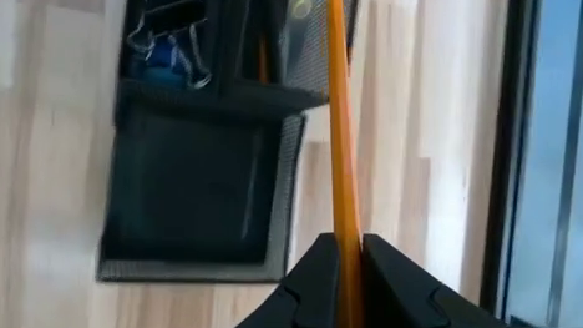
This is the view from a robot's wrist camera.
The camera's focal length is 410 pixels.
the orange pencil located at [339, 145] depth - 112 millimetres
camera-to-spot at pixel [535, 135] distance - 368 millimetres
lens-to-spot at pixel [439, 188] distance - 334 millimetres
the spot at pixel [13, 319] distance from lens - 236 millimetres
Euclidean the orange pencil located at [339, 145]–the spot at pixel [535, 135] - 336 millimetres
